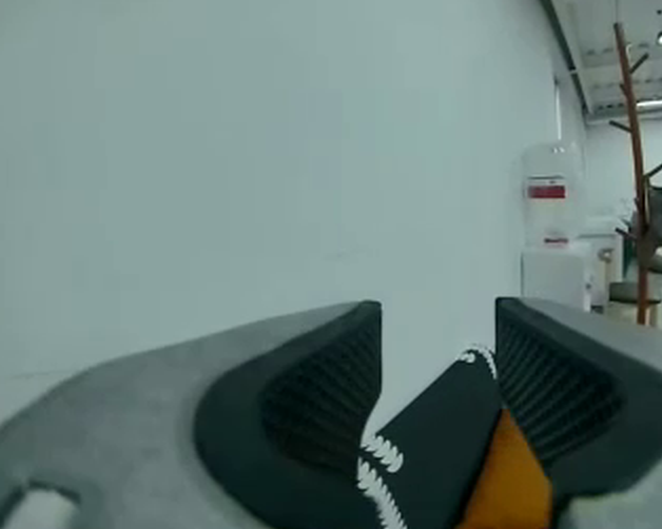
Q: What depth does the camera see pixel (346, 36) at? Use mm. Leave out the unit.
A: 492
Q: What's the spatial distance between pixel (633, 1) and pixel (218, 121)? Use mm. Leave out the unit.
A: 3487
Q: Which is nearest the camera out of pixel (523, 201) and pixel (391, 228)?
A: pixel (391, 228)
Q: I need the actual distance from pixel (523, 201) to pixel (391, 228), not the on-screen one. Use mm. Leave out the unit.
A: 983
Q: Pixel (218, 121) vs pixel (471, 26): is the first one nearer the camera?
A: Yes.
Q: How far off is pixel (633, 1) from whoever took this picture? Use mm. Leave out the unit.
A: 1254
